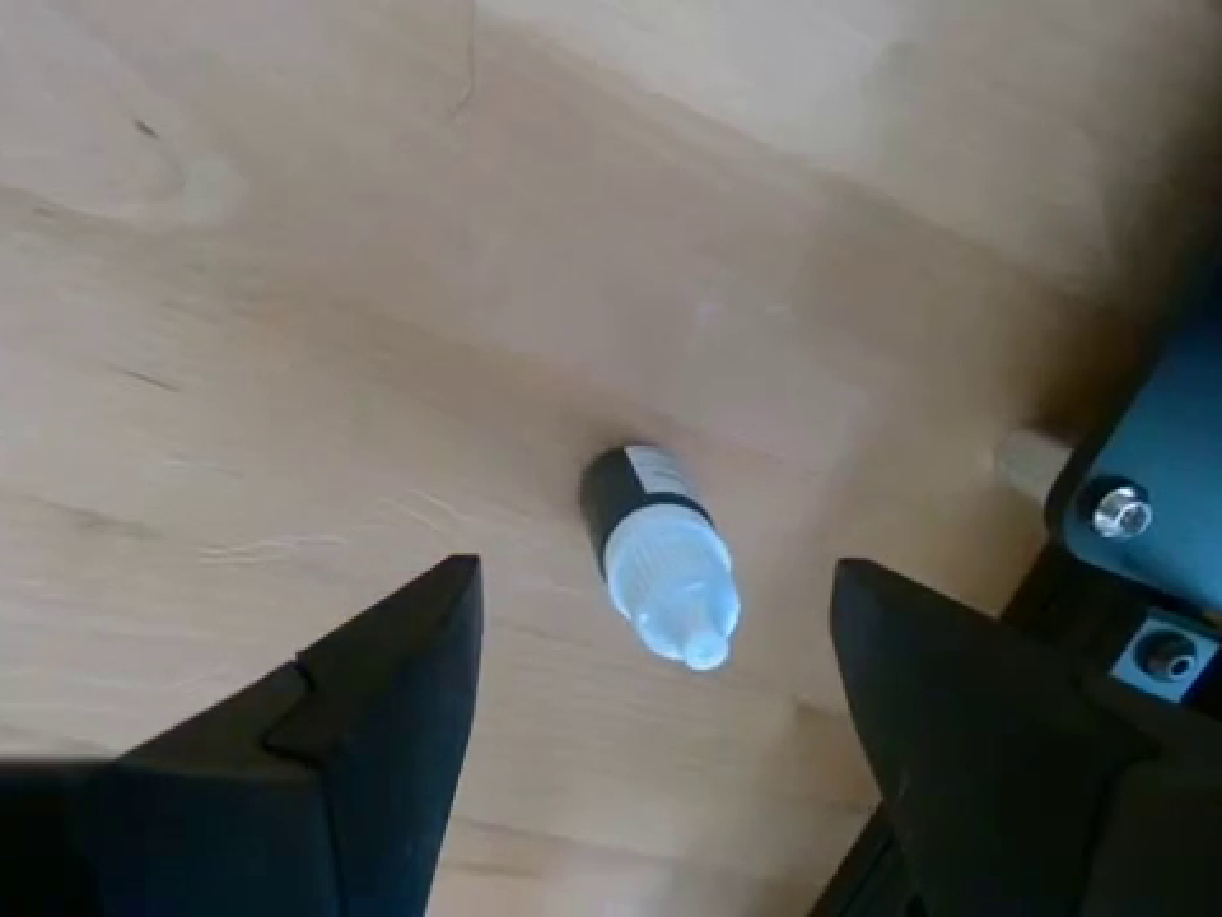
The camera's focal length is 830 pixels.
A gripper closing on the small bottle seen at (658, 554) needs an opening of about 2 cm.
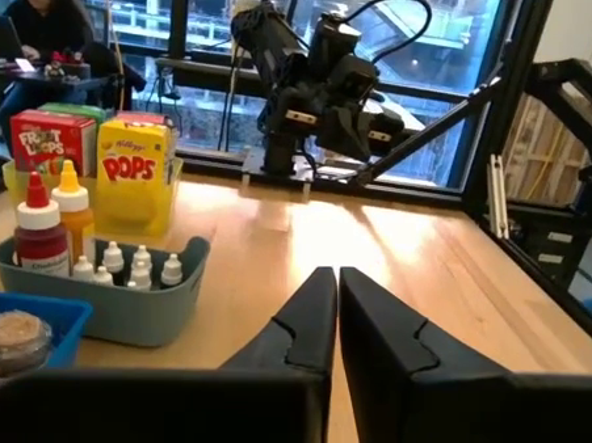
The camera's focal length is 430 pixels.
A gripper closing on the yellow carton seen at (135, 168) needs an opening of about 9 cm.
